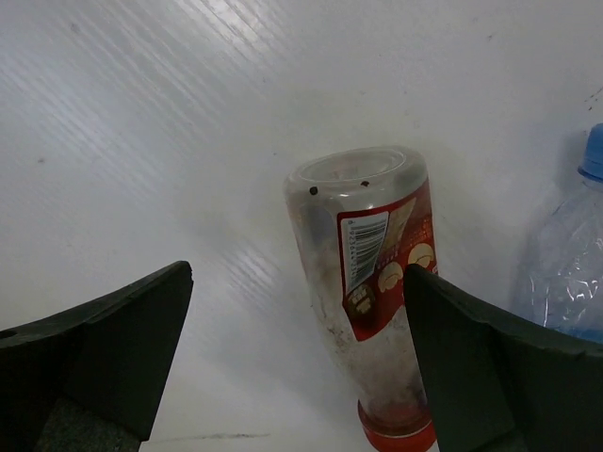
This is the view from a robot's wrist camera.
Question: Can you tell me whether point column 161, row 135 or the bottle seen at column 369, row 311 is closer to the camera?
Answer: bottle seen at column 369, row 311

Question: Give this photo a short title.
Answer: Gripper reaching for a clear container

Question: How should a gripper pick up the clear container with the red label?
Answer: Close the jaws gently around its sides so the thin plastic isn't crushed.

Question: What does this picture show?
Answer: Two dark gripper jaws are on either side of a clear, red-labelled container lying on a pale surface, with part of a blue-capped plastic bottle at the right.

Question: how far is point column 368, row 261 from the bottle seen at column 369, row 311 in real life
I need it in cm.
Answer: 2.2

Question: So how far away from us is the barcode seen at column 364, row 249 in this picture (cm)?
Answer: 13.0

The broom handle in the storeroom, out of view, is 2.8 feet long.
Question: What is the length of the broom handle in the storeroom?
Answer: 2.8 feet

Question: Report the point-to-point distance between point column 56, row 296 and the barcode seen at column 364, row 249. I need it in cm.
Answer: 16.6

